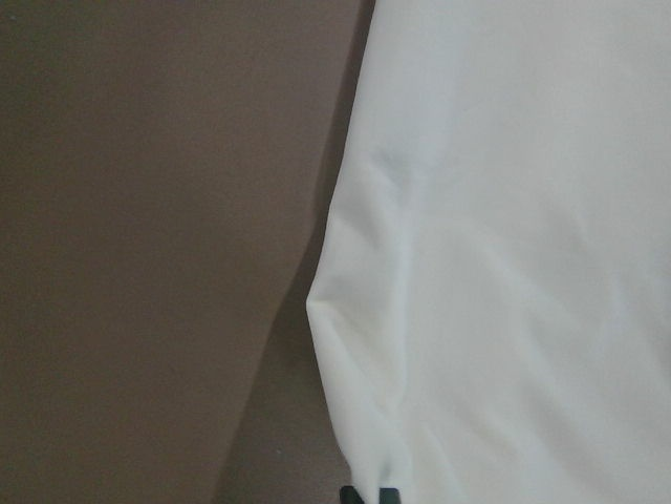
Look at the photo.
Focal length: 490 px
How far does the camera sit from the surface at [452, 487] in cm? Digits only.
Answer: 20.2
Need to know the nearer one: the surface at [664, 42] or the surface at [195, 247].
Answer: surface at [195, 247]
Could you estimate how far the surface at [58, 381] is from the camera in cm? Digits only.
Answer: 18.9
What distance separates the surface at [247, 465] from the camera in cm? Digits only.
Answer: 19.8
